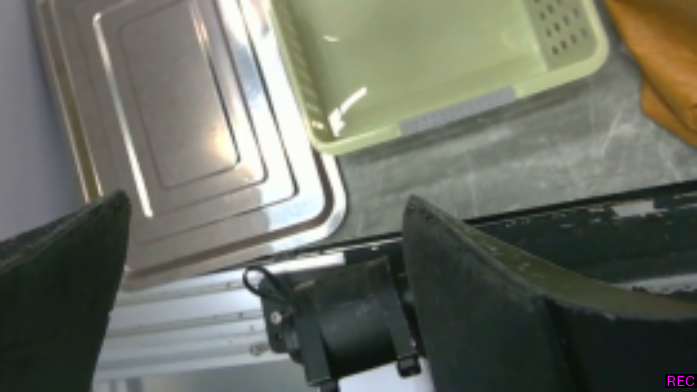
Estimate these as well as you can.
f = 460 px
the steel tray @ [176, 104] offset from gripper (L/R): left 0.103 m
